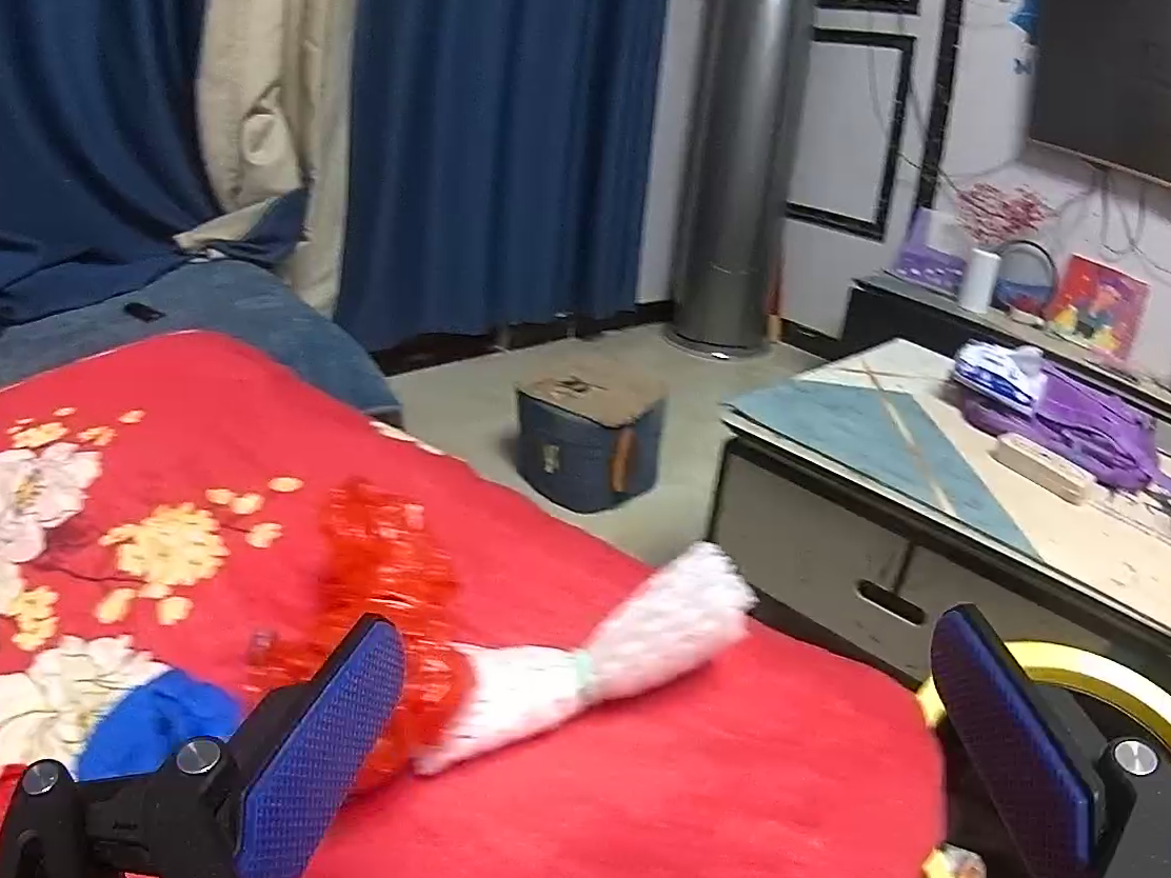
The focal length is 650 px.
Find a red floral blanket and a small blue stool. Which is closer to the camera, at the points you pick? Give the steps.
Red floral blanket: pixel (617, 872), depth ≈ 17.6 cm
Small blue stool: pixel (592, 438), depth ≈ 131.5 cm
Depths: 17.6 < 131.5
Answer: red floral blanket
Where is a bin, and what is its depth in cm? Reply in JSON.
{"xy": [1082, 672], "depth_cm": 37.1}
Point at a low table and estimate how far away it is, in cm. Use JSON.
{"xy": [1008, 513], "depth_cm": 73.3}
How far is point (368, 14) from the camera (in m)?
1.328
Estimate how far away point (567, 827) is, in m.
0.189
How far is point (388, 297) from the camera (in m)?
1.763
